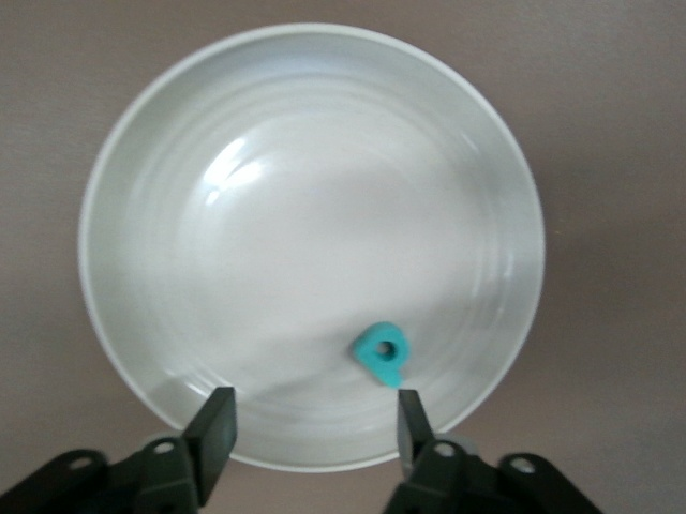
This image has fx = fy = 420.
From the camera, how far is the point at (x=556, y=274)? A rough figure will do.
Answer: 21 cm
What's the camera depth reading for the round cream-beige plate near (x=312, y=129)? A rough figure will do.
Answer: 18 cm
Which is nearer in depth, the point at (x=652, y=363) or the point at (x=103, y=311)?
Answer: the point at (x=103, y=311)
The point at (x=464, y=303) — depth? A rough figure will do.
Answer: 20 cm
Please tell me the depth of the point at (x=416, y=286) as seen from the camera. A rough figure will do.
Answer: 20 cm
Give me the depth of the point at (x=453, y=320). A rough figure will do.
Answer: 21 cm
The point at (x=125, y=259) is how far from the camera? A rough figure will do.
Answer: 18 cm
